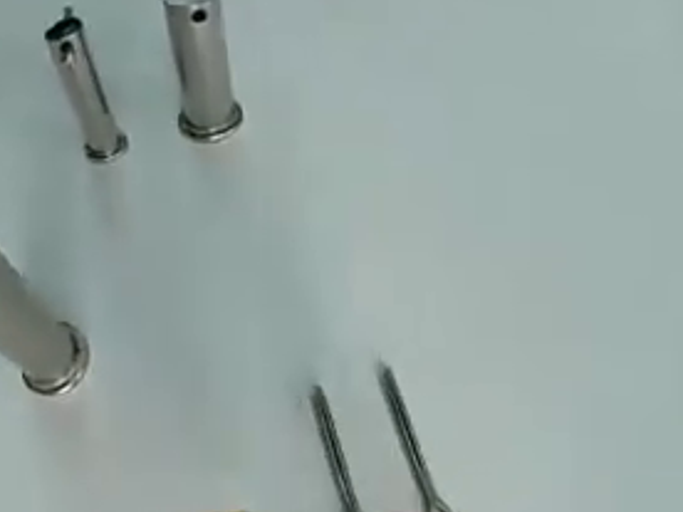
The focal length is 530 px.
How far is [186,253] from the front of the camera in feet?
0.57

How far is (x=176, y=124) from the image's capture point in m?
0.21

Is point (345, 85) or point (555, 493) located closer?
point (555, 493)

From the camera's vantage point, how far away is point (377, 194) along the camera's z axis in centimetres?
19.6

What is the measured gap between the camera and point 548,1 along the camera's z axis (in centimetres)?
29.9

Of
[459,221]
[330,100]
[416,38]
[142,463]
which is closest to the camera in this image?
[142,463]

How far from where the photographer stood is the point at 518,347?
0.548 feet

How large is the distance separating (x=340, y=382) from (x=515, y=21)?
0.24m

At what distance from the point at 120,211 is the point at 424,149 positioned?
0.401 feet

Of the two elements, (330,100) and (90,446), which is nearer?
(90,446)

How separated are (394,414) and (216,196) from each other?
100mm

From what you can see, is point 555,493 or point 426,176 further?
point 426,176

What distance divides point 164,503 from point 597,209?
0.645 ft

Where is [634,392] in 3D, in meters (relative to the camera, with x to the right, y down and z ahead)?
(0.105, 0.046, 0.161)

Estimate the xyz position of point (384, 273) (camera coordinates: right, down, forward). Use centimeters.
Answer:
(1.5, 0.6, 17.8)

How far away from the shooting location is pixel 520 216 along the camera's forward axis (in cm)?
19.7

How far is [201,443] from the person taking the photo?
0.14 m

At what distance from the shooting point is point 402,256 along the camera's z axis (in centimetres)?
18.2

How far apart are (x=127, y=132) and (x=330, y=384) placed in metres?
0.14

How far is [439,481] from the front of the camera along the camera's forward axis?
0.466 feet

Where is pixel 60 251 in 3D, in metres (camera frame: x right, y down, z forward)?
(-0.102, -0.003, 0.172)

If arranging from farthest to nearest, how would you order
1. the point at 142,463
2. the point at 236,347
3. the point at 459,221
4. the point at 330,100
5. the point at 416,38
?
the point at 416,38, the point at 330,100, the point at 459,221, the point at 236,347, the point at 142,463

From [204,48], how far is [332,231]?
3.13 inches
